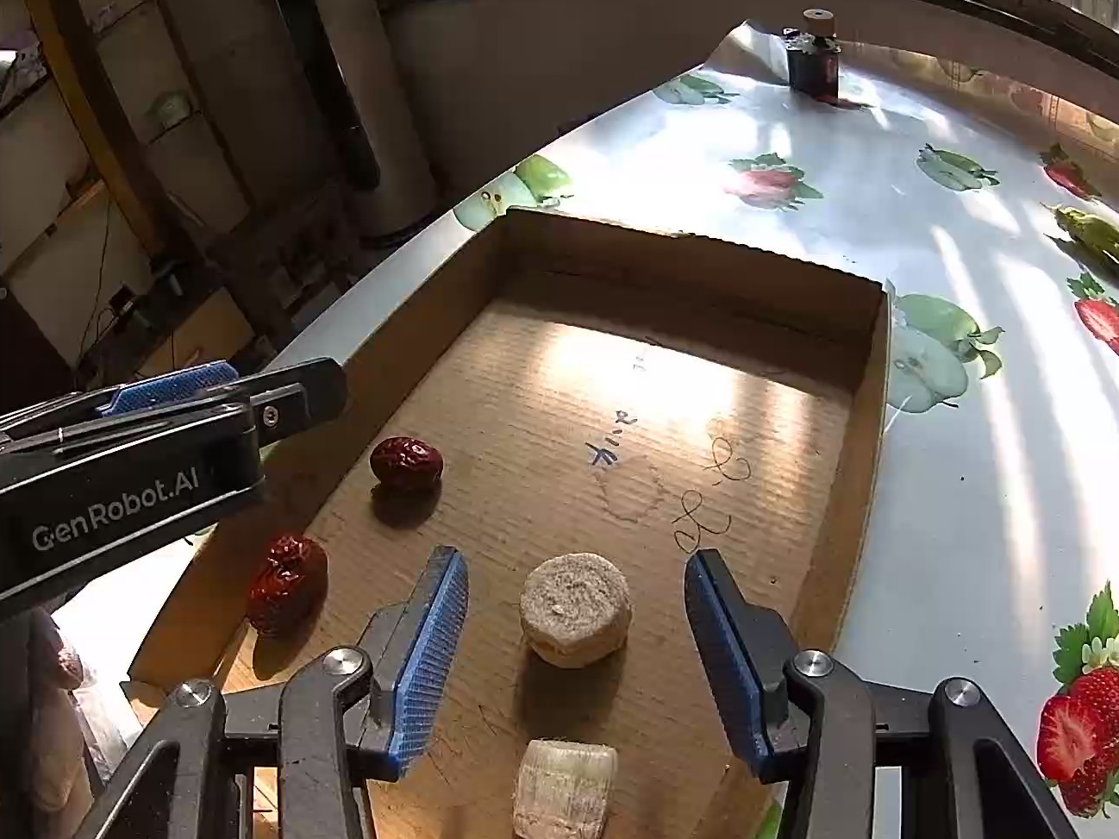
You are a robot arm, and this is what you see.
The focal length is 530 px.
Which side of the photo, bottom or top, should a crop start from so that the dark bottle located at (813, 53) disappears before the round tan cake?
Answer:
top
Suppose each object is pasted where the other one was. Is the round tan cake now to the left or right of the dark bottle located at (813, 53)?
Answer:
right
If the screen darkens row by row starting at the bottom, which of the dark bottle located at (813, 53) or the round tan cake goes dark first?
Answer:
the round tan cake
If the dark bottle located at (813, 53) and the round tan cake swapped places, would the dark bottle located at (813, 53) end up closer to the camera than it is now?
Answer:
yes
Drag the dark bottle located at (813, 53) horizontally toward the nearest side edge of the frame. Which of its sides is at the front, right or left?
Answer:
right
If I tell someone to run a cable straight from the camera to one object, which needs more cable, the dark bottle located at (813, 53) or the round tan cake?
Answer:
the dark bottle
